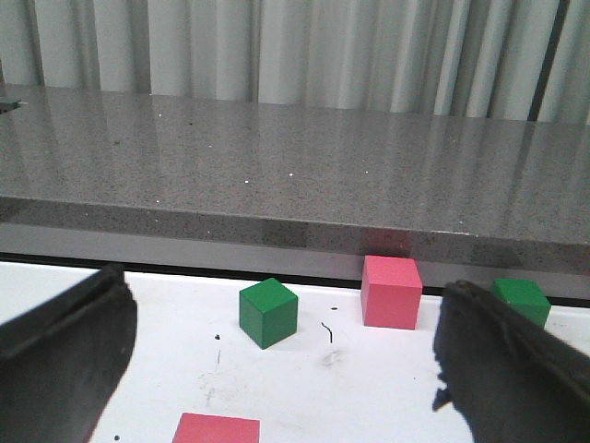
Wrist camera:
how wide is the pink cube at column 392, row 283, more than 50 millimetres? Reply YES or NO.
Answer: YES
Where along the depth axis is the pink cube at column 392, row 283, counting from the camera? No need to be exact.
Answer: About 50 centimetres
